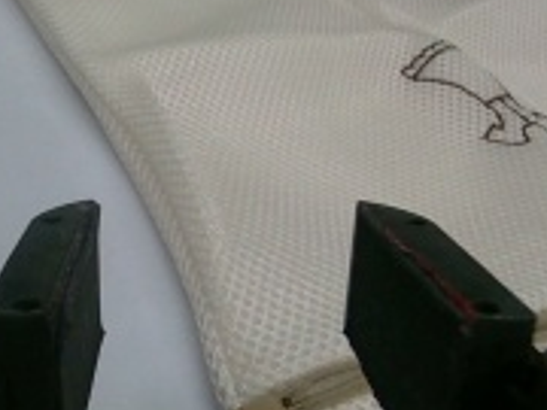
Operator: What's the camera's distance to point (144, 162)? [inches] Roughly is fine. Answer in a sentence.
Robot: The camera sees point (144, 162) at a depth of 10 in.
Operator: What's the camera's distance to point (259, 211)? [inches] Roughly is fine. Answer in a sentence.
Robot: The camera sees point (259, 211) at a depth of 10 in.
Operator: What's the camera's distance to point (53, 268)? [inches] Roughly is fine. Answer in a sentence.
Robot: The camera sees point (53, 268) at a depth of 3 in.
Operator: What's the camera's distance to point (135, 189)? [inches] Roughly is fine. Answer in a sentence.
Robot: The camera sees point (135, 189) at a depth of 10 in.
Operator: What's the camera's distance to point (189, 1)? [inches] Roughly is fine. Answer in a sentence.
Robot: The camera sees point (189, 1) at a depth of 14 in.
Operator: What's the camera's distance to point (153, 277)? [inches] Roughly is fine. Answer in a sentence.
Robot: The camera sees point (153, 277) at a depth of 9 in.
